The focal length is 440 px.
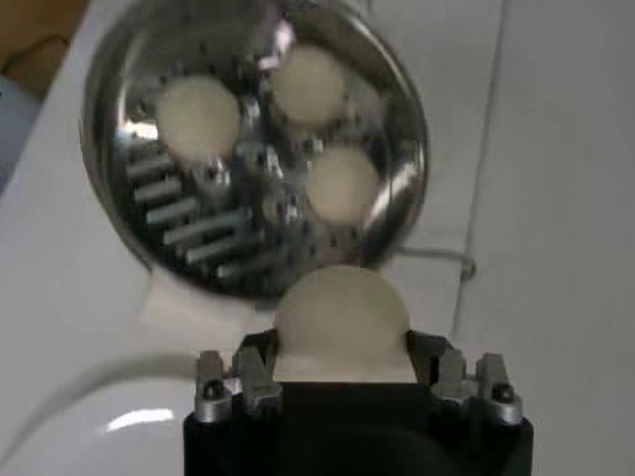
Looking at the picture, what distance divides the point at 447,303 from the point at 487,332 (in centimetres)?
6.8

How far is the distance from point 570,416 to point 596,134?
1.505 ft

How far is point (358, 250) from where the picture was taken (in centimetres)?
41.7

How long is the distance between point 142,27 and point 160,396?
1.224 feet

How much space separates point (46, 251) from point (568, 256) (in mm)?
721

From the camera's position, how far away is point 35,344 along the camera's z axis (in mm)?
473

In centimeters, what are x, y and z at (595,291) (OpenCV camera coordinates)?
(43.6, 8.3, 67.4)

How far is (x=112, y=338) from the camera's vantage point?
0.496m

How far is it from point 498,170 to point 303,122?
377mm

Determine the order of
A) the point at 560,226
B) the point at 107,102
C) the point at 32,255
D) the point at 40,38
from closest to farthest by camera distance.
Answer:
the point at 107,102, the point at 32,255, the point at 560,226, the point at 40,38

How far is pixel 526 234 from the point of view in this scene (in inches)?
25.93

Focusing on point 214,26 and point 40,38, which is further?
point 40,38

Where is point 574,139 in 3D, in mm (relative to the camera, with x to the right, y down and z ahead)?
(423, -163, 710)

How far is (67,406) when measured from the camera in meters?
0.471

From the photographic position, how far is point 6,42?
118.5 centimetres

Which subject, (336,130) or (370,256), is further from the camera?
(336,130)

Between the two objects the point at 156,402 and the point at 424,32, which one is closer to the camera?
the point at 156,402

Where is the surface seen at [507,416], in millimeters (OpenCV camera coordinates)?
(63, 60, 144)

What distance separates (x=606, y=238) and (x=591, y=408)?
26.7 centimetres

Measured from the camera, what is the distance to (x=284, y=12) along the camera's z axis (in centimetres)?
43.0

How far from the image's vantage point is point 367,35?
1.355 feet

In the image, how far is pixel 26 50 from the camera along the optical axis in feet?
3.916

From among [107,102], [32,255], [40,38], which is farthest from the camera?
[40,38]
